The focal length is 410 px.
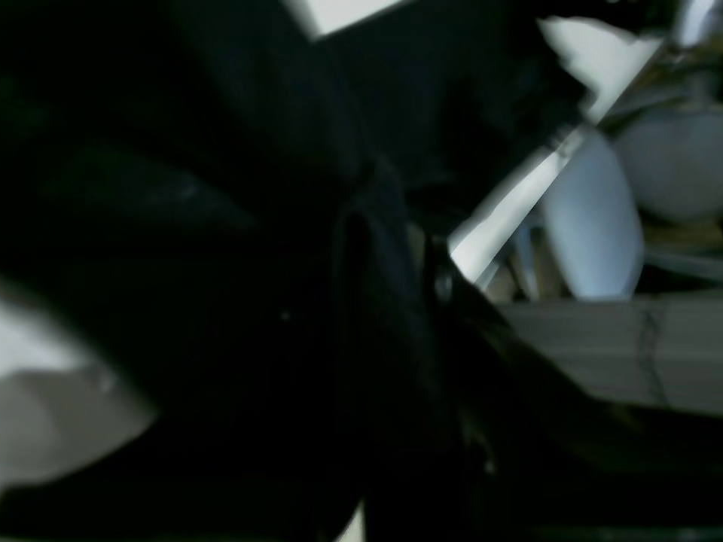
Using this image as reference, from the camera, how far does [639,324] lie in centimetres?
29.2

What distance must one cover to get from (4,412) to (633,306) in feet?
1.252

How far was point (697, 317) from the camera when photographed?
0.874 ft

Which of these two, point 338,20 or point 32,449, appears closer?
point 32,449

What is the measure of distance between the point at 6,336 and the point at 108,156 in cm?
8.6

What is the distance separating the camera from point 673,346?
0.268 m

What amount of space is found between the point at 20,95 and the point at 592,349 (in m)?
0.367

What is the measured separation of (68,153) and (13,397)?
0.345 feet

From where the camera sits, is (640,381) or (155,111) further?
(640,381)

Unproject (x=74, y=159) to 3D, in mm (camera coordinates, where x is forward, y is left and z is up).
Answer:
(180, 121, 47)

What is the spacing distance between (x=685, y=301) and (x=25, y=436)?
389 millimetres

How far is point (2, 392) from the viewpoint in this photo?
0.574 feet

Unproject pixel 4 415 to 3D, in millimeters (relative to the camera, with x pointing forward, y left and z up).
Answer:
(175, 148, -61)

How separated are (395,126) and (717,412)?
11.37 inches

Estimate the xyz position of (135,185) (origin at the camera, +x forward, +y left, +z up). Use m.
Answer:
(0.190, 0.101, 0.038)

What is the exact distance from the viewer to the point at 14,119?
167 millimetres

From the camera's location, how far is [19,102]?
167 millimetres

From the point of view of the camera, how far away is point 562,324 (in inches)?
13.21

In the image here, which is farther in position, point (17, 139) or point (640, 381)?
point (640, 381)

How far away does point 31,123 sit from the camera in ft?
0.559

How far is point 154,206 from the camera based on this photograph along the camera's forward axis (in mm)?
194
